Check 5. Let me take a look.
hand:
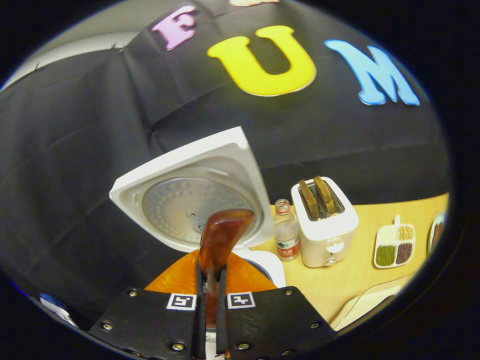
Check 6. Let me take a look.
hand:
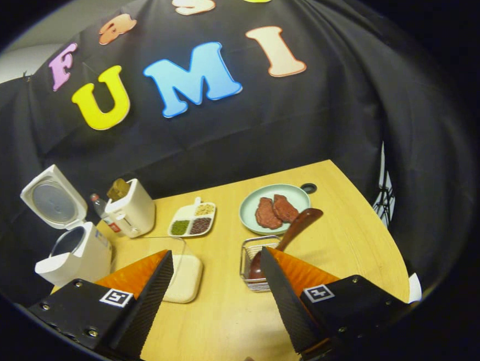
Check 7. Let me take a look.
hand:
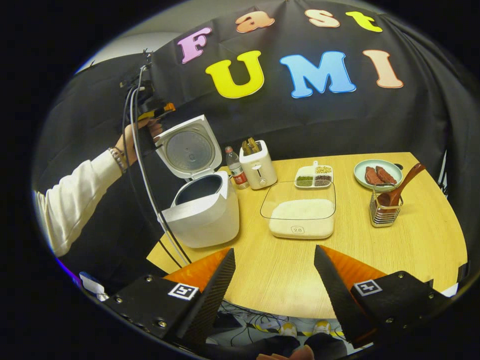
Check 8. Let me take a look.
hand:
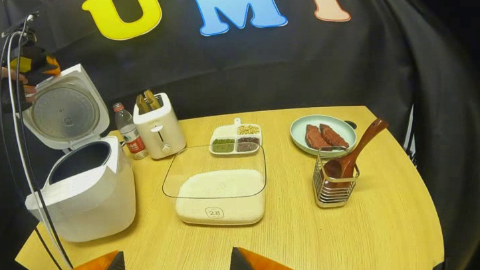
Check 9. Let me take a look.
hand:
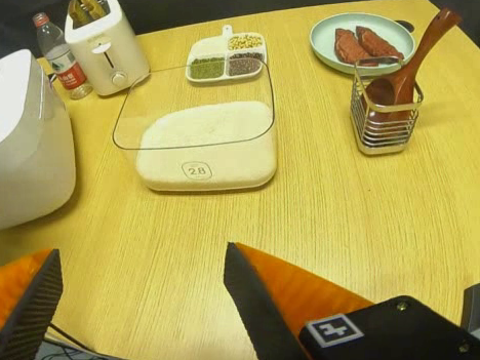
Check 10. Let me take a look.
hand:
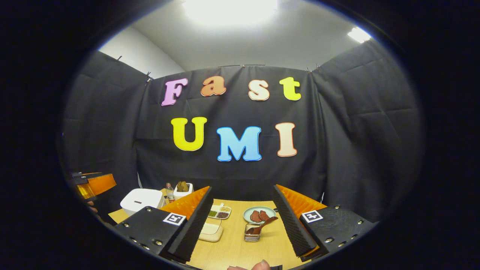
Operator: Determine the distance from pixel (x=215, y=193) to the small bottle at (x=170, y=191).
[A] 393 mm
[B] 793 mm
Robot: A
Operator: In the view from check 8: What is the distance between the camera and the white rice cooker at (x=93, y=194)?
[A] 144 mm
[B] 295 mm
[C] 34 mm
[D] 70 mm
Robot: B
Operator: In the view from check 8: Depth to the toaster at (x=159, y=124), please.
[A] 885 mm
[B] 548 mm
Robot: B
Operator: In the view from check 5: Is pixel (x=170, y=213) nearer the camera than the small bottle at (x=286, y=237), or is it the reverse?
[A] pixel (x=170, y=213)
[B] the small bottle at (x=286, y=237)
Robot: A
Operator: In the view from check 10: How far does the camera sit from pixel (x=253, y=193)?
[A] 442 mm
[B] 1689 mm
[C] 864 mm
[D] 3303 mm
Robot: C
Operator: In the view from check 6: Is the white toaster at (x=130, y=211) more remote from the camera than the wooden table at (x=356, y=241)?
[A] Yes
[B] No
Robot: A
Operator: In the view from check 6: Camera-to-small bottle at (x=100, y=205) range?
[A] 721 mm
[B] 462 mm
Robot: B
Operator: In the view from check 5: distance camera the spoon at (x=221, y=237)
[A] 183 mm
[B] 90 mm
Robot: B
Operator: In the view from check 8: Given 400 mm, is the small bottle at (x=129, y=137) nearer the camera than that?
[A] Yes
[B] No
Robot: B
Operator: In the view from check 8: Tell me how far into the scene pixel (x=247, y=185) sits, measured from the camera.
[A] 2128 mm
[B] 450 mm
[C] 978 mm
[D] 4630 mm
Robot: B
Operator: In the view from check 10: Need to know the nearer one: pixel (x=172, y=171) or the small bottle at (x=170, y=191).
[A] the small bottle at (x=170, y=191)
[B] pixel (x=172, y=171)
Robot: A
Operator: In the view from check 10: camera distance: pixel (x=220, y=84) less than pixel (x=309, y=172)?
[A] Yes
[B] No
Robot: B
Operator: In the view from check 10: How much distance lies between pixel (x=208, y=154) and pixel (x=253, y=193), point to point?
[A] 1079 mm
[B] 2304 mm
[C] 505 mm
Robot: C
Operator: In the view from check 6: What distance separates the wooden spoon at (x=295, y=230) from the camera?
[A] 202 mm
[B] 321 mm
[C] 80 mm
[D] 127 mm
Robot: A
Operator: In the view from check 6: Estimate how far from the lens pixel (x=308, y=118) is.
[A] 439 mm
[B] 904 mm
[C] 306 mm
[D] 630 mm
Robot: D
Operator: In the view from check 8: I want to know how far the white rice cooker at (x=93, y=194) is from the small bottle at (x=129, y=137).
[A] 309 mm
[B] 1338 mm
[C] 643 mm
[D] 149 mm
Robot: A
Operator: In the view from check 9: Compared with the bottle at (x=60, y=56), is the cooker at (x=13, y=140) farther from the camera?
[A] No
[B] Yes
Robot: A
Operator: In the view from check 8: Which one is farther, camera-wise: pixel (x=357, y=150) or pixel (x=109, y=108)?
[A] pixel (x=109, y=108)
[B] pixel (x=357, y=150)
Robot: A
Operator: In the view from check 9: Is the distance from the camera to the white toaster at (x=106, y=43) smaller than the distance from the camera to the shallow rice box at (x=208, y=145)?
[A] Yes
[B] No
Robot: B
